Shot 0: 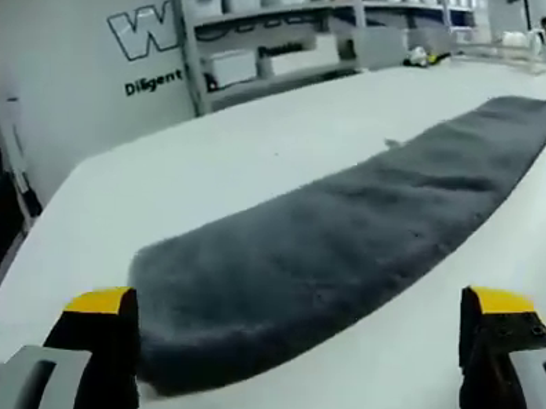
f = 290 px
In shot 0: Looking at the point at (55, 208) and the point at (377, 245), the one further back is the point at (55, 208).
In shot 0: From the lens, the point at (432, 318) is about 158 millimetres away.
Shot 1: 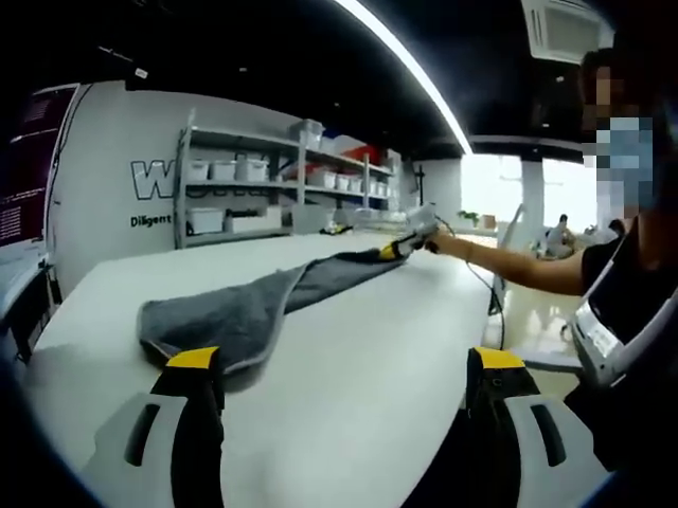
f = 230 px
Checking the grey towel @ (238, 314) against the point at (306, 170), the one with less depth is the grey towel @ (238, 314).
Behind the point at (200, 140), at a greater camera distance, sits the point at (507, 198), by 2516 millimetres.
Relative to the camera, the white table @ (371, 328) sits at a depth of 295 millimetres.
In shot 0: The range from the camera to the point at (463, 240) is 204 millimetres.
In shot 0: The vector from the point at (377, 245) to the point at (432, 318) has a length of 74 millimetres.
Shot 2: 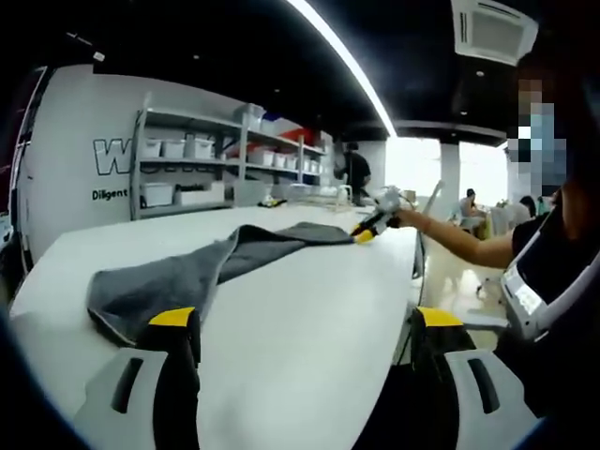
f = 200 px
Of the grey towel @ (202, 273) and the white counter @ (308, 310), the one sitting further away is the grey towel.
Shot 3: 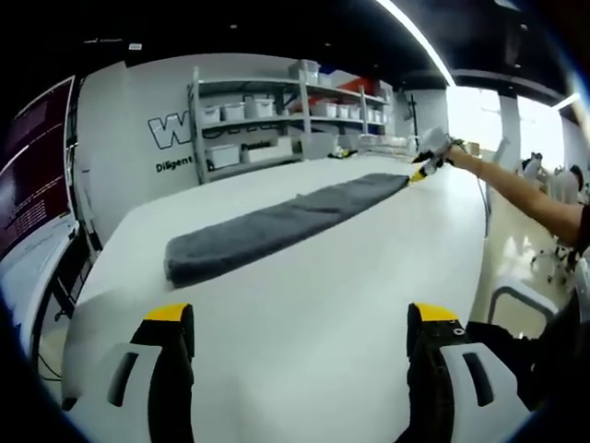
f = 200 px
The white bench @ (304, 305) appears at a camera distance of 198 millimetres.
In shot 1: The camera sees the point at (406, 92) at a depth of 2926 millimetres.
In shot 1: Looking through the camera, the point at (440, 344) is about 245 millimetres away.
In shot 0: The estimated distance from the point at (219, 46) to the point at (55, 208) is 2358 millimetres.
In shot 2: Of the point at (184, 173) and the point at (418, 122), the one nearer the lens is the point at (184, 173).
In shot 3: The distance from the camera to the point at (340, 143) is 3335 millimetres.
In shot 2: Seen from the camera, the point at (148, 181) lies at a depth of 2014 millimetres.
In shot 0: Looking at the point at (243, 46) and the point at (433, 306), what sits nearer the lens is the point at (433, 306).
